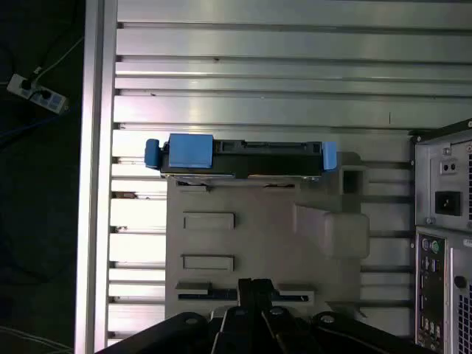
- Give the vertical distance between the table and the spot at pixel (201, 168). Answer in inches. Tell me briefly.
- It's 6.2 inches up.
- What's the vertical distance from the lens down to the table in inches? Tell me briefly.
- The camera is at 13.2 inches.
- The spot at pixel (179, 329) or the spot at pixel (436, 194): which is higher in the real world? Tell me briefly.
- It's the spot at pixel (179, 329).
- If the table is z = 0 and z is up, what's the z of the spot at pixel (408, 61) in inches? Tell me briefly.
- Its height is 0.0 inches.
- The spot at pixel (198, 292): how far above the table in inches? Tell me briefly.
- It's 1.2 inches up.
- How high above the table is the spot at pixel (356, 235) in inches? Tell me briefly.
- Its height is 5.7 inches.
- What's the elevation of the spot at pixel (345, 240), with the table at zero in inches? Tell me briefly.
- Its height is 5.7 inches.
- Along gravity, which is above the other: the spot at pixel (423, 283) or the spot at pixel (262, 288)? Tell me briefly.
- It's the spot at pixel (262, 288).
